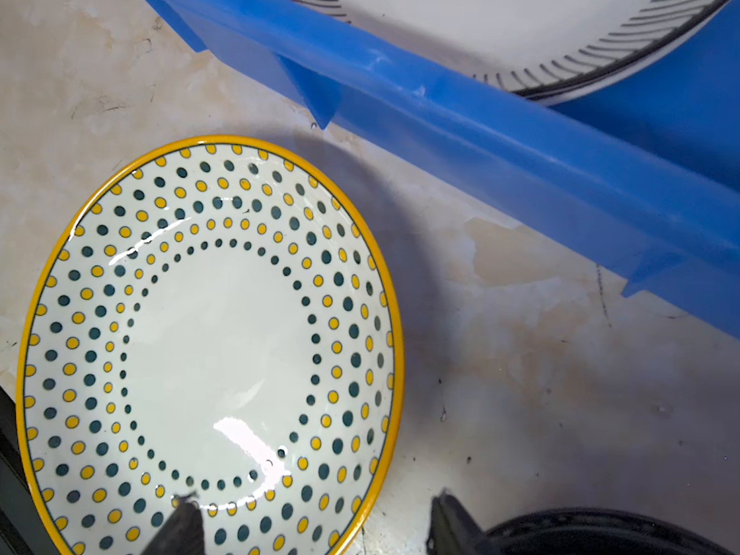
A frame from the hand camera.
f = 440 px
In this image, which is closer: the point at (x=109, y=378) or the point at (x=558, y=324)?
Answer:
I'd say the point at (x=558, y=324).
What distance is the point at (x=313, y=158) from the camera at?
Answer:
The depth is 9.4 inches.
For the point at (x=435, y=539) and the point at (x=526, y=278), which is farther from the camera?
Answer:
The point at (x=526, y=278), it's more distant.
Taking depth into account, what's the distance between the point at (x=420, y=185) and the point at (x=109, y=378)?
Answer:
Straight line: 7.6 inches.
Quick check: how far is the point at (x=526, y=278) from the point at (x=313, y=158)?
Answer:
I get 4.8 inches.
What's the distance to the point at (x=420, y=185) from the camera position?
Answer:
The depth is 8.8 inches.
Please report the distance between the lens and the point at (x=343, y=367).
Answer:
About 8.2 inches.
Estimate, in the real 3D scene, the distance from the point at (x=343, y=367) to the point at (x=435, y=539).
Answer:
About 4.6 inches, straight-line.
